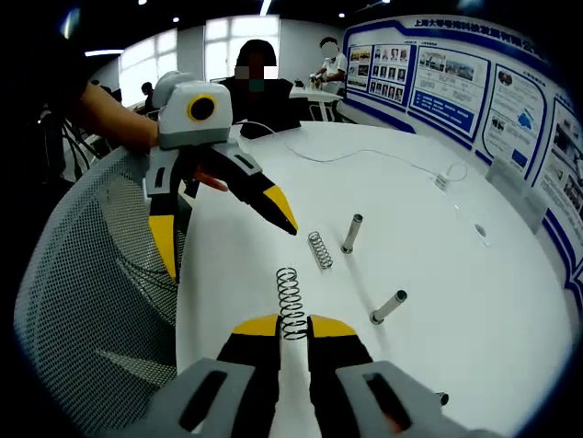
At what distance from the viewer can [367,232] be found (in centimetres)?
27.7

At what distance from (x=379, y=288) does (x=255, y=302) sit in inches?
5.77

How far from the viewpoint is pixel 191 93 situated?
12.5 cm

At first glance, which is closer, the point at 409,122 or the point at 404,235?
the point at 404,235

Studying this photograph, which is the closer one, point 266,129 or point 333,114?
point 266,129

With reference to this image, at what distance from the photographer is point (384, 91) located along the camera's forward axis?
250.1 cm

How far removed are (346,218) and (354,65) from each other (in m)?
4.475

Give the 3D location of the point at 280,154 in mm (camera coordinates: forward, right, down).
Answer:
(470, -27, -163)

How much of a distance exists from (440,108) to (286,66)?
10.931 feet

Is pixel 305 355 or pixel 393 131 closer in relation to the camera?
pixel 305 355

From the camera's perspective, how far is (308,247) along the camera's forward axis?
25.4 centimetres

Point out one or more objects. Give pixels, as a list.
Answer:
- spring (292, 305)

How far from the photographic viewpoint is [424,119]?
1.909 metres

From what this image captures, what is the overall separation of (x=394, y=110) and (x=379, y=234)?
3204 millimetres

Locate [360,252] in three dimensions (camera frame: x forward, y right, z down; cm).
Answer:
(24.9, 9.4, 4.5)

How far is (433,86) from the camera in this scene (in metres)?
1.523

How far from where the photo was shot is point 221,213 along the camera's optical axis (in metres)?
0.296

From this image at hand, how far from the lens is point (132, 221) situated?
0.218 m
